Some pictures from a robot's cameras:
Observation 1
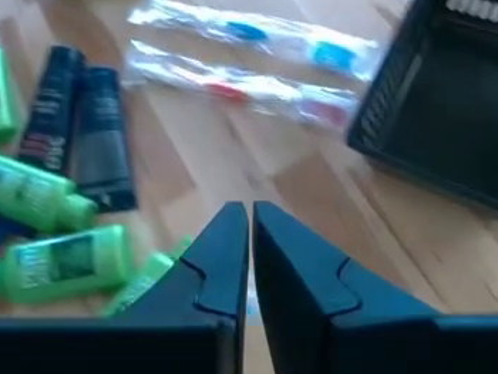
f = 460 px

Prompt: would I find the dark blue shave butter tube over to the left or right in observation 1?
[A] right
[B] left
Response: B

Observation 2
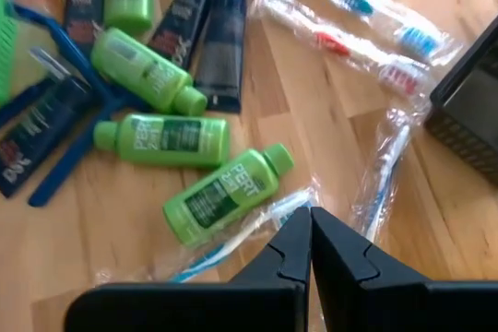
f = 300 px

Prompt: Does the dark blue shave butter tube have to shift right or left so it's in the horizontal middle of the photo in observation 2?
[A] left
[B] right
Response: B

